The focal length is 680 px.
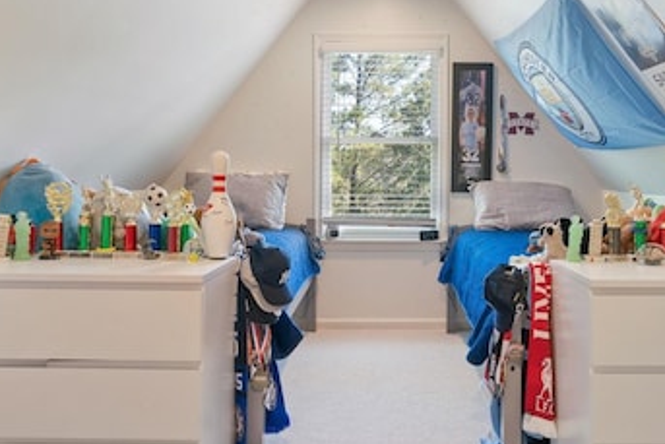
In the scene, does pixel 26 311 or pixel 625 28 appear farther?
pixel 625 28

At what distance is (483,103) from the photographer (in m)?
4.17

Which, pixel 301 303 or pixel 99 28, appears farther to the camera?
pixel 301 303

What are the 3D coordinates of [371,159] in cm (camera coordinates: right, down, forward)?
(26, -41, 438)

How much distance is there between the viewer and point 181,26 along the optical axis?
2.81 meters

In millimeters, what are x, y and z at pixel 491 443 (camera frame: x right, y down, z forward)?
(548, 751, 2322)

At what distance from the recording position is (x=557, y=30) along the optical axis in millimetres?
2845

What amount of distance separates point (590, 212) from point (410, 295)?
4.10 ft

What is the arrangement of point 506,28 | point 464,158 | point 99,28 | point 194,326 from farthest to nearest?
1. point 464,158
2. point 506,28
3. point 99,28
4. point 194,326

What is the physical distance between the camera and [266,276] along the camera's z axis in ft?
7.12

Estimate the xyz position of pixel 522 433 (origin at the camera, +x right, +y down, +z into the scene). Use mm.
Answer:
(624, 687, 2210)

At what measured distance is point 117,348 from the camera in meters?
1.80

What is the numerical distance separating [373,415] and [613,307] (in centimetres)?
129

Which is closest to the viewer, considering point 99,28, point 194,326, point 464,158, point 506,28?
point 194,326

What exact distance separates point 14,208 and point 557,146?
3084 millimetres

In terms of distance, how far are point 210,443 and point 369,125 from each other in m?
2.81

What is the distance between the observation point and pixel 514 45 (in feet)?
11.7

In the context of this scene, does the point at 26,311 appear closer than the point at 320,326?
Yes

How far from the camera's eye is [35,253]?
2.22m

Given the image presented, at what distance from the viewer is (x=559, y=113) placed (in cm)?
366

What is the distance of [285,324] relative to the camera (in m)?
2.41

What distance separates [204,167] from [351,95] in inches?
40.9

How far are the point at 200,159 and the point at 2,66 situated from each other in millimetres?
2372
